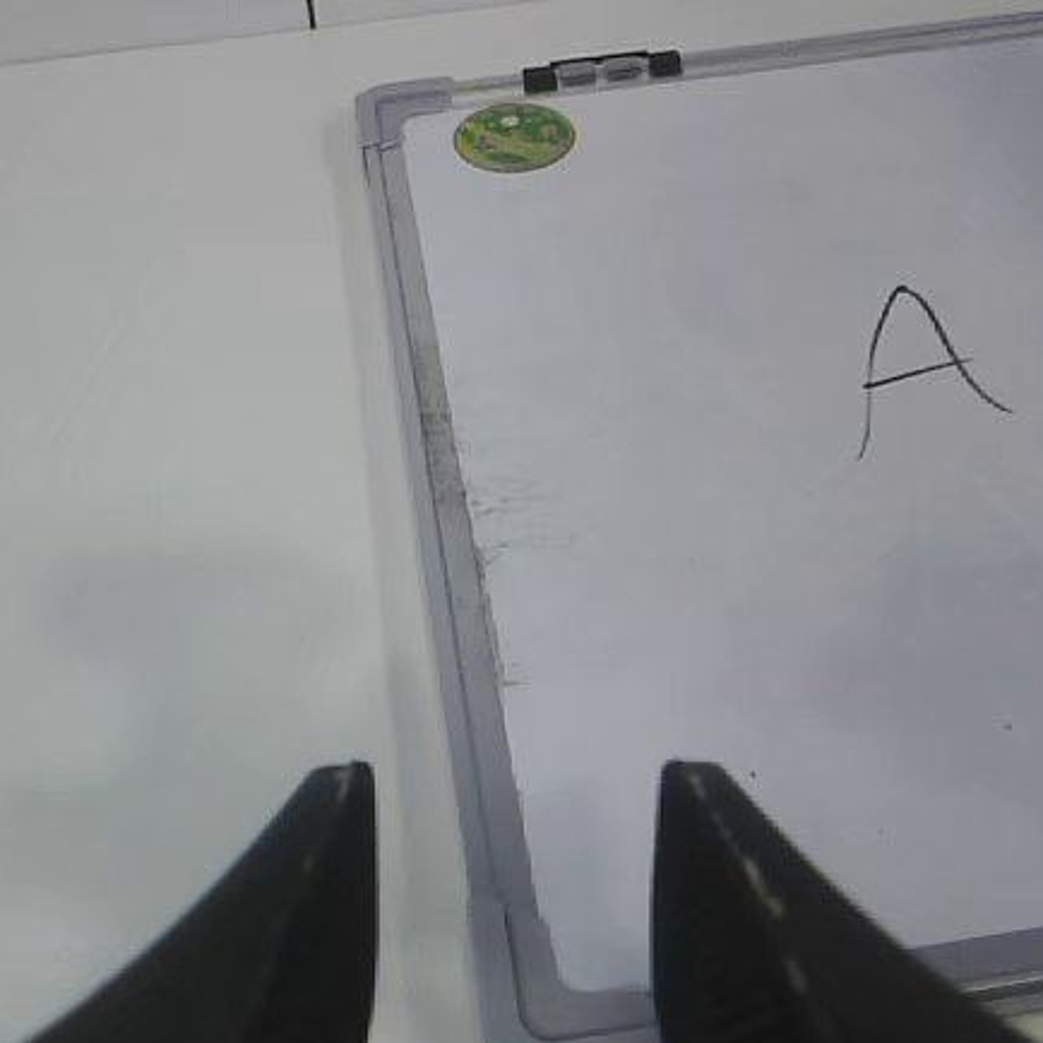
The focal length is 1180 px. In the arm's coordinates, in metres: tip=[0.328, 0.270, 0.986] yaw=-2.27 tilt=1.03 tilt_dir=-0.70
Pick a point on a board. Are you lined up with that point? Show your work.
Board: at (686, 553)
Where the gripper would land if lowered straight down: below the image
Error right in the image: about 0.057 m
Error up in the image: about 0.179 m
Image right, in the arm's axes = (cos(yaw), sin(yaw)) = (cos(-2.27), sin(-2.27)) = (-0.644, -0.765)
Image up, in the arm's axes = (-sin(yaw), cos(yaw)) = (0.765, -0.644)
Move = error right * image right + error up * image up = 0.057 * (-0.644, -0.765) + 0.179 * (0.765, -0.644) = (0.100, -0.159) m
New position = tip + move = (0.328, 0.270) + (0.100, -0.159) = (0.428, 0.111) m
Distance to move = sqrt(0.100^2 + (-0.159)^2) = 0.188 m
Lined up (within 0.02 m)? 0.188 >= 0.02, so no
